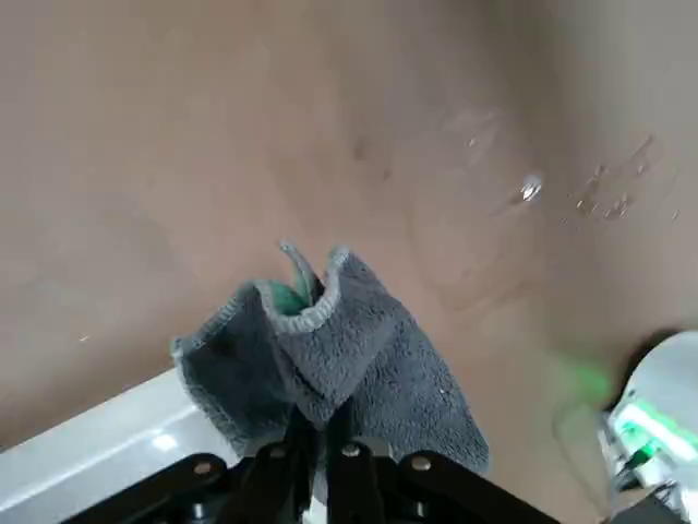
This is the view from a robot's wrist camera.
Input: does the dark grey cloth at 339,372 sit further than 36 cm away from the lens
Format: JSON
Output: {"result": false}
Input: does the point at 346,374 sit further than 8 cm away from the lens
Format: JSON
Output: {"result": true}
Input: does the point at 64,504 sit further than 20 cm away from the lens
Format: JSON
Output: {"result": true}
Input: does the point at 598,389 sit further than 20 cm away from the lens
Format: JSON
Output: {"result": true}
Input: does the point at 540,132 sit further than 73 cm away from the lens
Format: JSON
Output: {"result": false}
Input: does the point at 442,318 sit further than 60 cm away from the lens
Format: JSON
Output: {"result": false}
